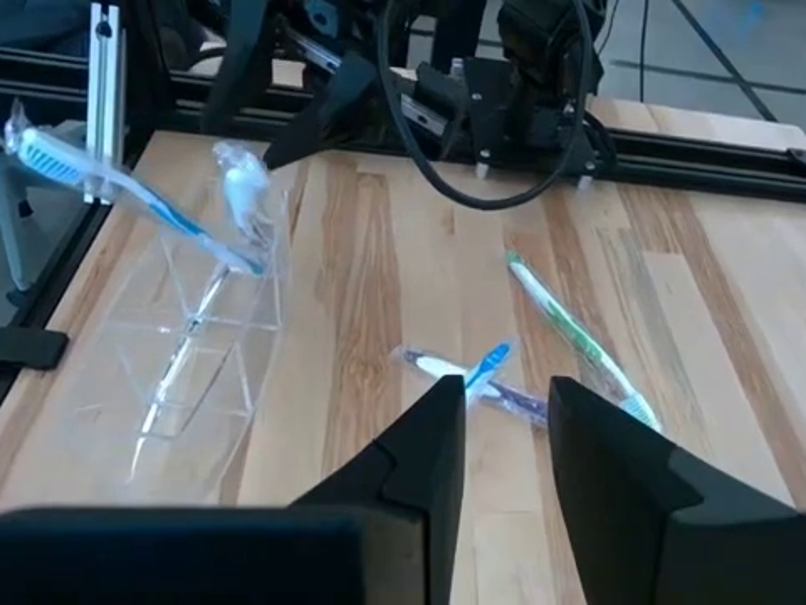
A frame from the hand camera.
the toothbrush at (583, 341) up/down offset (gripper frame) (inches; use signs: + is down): 5
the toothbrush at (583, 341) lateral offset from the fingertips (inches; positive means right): 3
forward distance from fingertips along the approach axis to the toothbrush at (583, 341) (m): 0.28
